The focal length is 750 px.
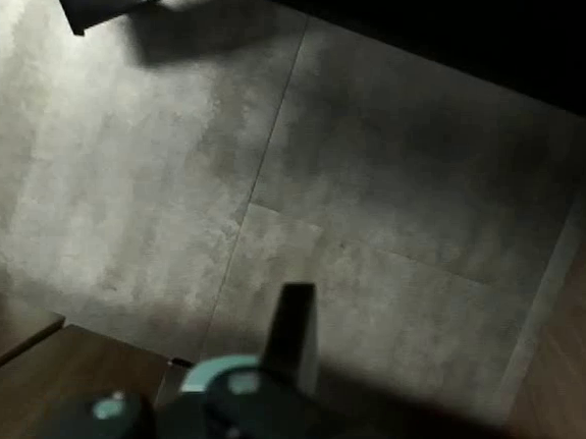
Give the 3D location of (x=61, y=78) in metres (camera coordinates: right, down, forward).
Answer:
(-0.396, -0.243, 1.355)

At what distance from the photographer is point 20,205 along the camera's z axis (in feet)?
4.59

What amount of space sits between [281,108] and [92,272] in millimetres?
456

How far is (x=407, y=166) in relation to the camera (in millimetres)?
1295

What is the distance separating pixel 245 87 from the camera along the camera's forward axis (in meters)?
1.31

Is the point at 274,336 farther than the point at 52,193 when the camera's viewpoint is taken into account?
No

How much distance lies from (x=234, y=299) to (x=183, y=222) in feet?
0.55

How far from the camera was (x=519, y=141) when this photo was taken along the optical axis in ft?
4.13

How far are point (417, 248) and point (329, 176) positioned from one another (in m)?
0.20

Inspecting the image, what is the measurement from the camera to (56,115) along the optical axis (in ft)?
4.49

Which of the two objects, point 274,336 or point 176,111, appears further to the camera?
point 176,111

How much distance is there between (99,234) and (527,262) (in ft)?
2.52

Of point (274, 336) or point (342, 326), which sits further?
point (342, 326)

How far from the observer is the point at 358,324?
1.35 meters

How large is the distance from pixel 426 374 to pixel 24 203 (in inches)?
30.89

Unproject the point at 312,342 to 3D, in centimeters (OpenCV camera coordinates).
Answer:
(0.4, 2.3, 13.7)

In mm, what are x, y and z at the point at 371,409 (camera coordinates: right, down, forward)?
(145, 352, 1364)

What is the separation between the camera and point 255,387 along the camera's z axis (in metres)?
0.12

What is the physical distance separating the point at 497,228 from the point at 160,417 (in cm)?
123.1

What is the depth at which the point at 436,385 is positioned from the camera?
134.3 centimetres

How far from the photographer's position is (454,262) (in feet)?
4.29
